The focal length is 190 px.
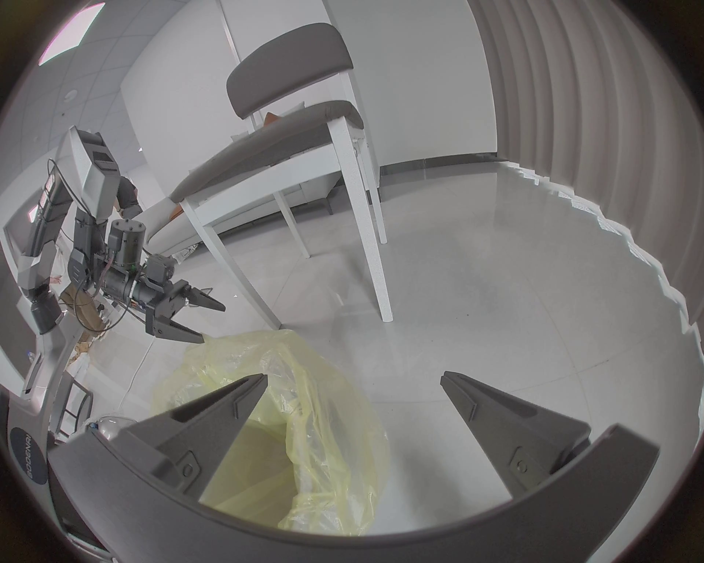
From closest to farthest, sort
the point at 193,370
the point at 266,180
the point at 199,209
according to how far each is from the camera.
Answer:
the point at 193,370
the point at 266,180
the point at 199,209

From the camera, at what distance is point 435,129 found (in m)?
1.260

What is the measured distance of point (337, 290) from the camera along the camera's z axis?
23.79 inches

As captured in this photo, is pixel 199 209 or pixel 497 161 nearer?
pixel 199 209

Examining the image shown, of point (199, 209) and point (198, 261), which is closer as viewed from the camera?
point (199, 209)

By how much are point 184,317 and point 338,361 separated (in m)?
0.902

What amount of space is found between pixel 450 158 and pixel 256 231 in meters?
1.802

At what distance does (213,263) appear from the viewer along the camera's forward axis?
1212mm

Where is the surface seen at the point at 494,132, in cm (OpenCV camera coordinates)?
(124.8, -130.5, 113.7)

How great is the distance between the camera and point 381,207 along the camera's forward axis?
1032 mm

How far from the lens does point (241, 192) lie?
276mm

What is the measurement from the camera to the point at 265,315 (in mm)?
506

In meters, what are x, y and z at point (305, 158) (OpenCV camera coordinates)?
(-0.067, -0.179, 0.241)

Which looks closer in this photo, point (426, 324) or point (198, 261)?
point (426, 324)

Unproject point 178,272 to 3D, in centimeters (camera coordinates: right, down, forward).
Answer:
(-168.9, -9.4, 144.1)

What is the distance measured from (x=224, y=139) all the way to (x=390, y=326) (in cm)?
214.4

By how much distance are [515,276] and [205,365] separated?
69.0cm

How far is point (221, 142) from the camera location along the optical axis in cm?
133.3

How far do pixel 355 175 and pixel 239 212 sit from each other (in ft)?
4.148

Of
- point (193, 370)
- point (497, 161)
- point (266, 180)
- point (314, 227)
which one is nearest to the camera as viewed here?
point (193, 370)

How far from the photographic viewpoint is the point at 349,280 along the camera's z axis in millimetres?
623

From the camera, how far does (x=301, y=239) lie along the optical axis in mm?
770

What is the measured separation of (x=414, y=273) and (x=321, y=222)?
2.470 ft
